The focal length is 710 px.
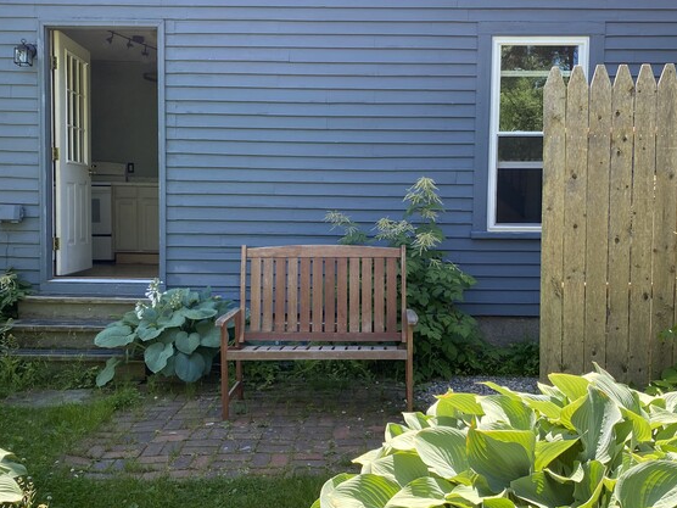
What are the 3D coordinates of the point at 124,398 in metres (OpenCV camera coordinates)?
(-1.45, 0.98, 4.83)

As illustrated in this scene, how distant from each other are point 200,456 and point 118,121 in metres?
7.23

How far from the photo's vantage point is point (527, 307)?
5949 mm

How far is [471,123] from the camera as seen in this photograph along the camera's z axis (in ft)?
19.3

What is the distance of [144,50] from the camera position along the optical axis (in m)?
9.02

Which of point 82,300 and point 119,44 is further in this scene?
point 119,44

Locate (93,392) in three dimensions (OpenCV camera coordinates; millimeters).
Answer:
(-1764, 998, 5120)

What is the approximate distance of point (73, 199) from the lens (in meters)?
6.69

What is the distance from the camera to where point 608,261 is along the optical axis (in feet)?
11.7

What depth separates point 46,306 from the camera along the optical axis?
5.96 meters

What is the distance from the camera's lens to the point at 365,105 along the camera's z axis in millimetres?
5919

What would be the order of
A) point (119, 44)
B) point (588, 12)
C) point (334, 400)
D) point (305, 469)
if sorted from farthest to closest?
point (119, 44) → point (588, 12) → point (334, 400) → point (305, 469)

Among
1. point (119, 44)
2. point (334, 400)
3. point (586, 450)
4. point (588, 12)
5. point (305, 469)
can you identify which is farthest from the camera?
point (119, 44)

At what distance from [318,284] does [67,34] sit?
4326 millimetres

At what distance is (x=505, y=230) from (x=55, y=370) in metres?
3.79

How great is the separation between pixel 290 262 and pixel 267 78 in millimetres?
1783

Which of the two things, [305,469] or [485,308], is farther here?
[485,308]

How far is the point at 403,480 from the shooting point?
167 cm

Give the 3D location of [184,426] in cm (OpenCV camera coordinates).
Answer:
(-94, 106, 434)

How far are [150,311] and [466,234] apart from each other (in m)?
2.63

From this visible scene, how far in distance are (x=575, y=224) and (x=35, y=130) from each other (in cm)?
457

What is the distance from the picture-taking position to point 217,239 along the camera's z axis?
237 inches

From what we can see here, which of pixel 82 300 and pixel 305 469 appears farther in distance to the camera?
pixel 82 300
